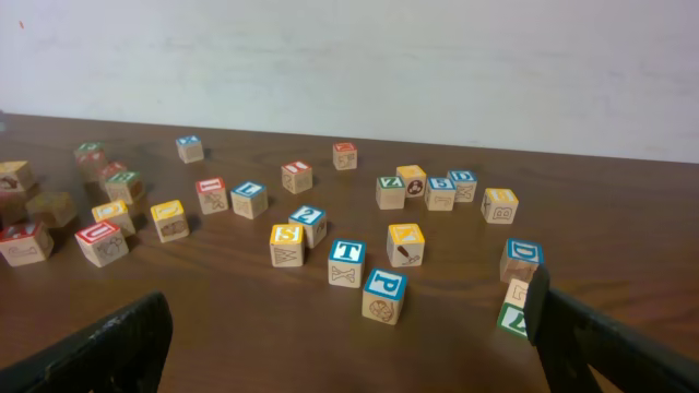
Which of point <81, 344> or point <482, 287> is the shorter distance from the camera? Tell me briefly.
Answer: Point <81, 344> sits closer.
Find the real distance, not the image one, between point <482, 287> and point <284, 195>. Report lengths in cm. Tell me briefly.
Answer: ~25.7cm
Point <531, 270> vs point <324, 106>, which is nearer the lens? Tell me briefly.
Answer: Closer: point <531, 270>
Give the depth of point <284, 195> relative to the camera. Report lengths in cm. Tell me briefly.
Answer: Somewhere near 45.7cm.
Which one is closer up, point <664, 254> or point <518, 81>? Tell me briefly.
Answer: Point <664, 254> is nearer.
